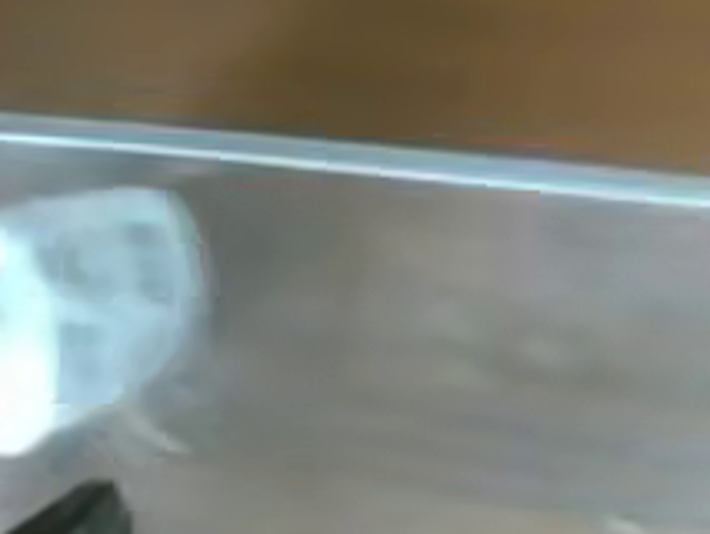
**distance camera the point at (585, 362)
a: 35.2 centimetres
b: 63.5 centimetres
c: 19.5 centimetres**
a

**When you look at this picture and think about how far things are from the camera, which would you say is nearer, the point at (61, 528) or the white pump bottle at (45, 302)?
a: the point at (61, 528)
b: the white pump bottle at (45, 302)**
a

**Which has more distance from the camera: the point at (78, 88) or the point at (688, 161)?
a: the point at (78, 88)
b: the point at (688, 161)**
a

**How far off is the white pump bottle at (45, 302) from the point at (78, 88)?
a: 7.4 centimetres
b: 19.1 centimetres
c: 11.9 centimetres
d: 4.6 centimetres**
c

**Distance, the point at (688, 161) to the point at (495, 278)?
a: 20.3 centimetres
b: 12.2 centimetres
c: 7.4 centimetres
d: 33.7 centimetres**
c

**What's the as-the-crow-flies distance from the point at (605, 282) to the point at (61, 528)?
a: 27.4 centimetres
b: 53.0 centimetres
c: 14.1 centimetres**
a

